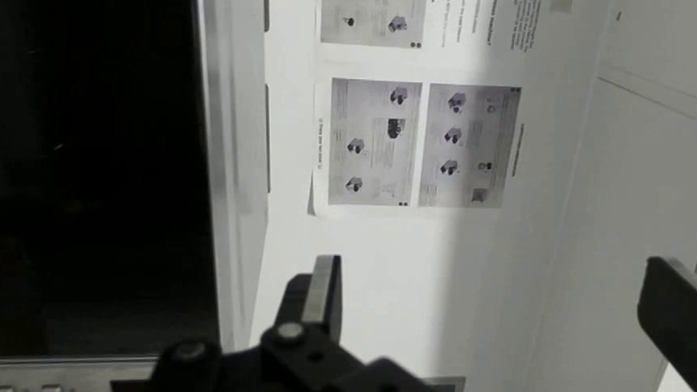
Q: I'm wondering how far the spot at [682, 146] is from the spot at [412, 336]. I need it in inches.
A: Estimated: 19.6 inches.
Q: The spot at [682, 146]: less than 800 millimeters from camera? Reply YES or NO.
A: YES
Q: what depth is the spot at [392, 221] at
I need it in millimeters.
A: Its depth is about 807 millimeters.
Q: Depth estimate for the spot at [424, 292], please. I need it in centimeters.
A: 86.3 centimeters.
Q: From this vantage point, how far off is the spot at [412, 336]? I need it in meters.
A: Approximately 0.899 meters.
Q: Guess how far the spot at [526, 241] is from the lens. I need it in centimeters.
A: 83.2 centimeters.
